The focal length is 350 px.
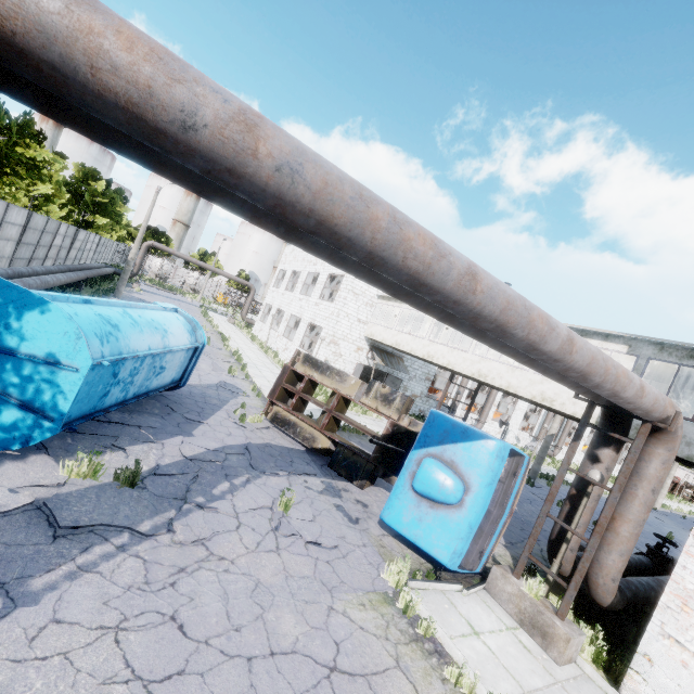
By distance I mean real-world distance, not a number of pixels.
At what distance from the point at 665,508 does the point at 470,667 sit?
4470cm

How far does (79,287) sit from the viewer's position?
22.8 metres

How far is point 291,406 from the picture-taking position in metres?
12.1

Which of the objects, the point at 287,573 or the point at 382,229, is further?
the point at 287,573

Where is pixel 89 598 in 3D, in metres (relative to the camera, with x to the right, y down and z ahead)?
(-3.11, 3.04, 4.20)

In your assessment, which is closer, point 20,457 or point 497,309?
point 497,309

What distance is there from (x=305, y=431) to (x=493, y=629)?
712 centimetres

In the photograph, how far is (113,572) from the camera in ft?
15.2

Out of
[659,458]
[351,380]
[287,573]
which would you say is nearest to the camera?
[287,573]

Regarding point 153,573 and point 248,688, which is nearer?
point 248,688

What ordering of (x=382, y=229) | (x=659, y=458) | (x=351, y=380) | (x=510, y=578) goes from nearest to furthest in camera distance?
(x=382, y=229)
(x=659, y=458)
(x=510, y=578)
(x=351, y=380)

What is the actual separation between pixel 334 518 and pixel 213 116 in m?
8.14

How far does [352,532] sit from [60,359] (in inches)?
265

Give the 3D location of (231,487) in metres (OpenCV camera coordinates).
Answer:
(-2.57, 3.13, 7.73)

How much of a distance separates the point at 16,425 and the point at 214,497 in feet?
11.7

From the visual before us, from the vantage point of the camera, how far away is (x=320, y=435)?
1154 cm

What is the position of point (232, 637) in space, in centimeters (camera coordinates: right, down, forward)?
(-146, 371, 444)

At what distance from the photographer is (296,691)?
13.5 feet

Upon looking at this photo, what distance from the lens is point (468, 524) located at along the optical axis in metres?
7.07

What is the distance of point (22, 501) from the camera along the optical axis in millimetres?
5047

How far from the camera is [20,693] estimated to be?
3.14m

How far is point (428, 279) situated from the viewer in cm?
335

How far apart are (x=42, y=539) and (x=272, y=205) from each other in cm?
550
